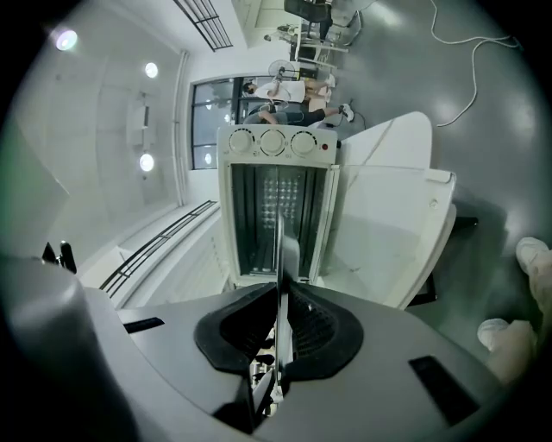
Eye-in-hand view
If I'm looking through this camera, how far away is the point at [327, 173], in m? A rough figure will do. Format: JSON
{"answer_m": 0.3}
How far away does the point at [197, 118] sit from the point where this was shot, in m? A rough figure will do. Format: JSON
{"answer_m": 3.5}
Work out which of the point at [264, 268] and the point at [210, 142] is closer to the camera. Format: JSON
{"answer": "point at [264, 268]"}
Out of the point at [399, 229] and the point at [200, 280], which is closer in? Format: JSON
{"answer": "point at [399, 229]"}
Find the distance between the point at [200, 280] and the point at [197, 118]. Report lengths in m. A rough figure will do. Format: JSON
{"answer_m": 5.3}
